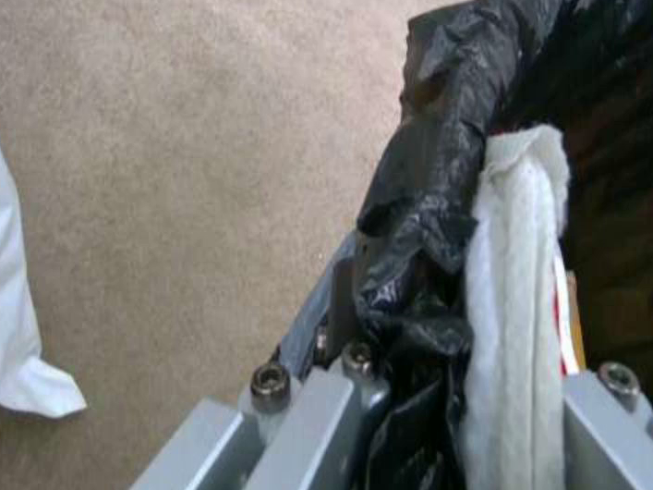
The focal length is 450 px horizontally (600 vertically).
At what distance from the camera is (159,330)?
48.4 cm

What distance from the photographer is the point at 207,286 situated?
0.529 meters

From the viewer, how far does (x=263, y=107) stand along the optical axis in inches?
27.48

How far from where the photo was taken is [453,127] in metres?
0.112

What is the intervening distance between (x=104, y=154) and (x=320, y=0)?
52.2 cm

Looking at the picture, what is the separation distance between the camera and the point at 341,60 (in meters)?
0.842

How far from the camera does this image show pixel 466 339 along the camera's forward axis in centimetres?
9.0

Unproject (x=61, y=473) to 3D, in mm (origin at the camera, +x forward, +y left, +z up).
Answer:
(396, 221, -144)

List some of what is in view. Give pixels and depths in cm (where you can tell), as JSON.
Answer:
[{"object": "folded black bag", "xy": [629, 107]}, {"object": "white tissue", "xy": [518, 329], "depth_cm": 8.8}]

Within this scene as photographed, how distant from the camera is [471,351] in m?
0.091

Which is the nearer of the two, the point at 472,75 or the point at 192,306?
the point at 472,75

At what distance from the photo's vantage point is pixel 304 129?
2.351 ft

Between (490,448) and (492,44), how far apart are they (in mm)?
86

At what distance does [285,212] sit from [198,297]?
160 millimetres

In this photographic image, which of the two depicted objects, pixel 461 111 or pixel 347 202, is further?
pixel 347 202

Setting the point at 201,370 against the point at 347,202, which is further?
the point at 347,202

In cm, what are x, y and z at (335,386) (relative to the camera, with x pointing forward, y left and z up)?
(8.6, -0.2, -2.0)

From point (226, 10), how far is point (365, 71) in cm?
26.4
